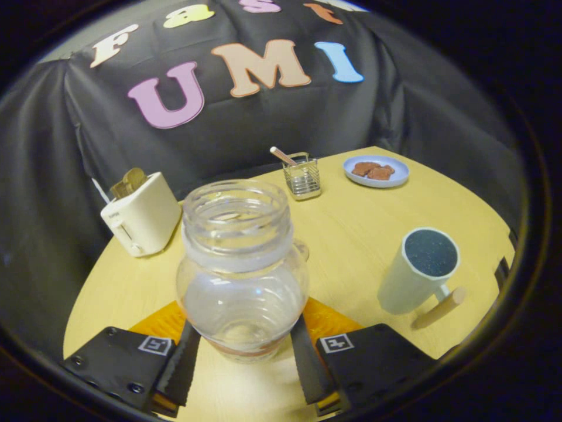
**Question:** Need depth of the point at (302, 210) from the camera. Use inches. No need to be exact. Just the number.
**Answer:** 17

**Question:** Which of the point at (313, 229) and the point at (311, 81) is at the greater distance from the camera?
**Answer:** point at (311, 81)

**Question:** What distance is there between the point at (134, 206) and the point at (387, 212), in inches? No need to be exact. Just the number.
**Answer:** 21

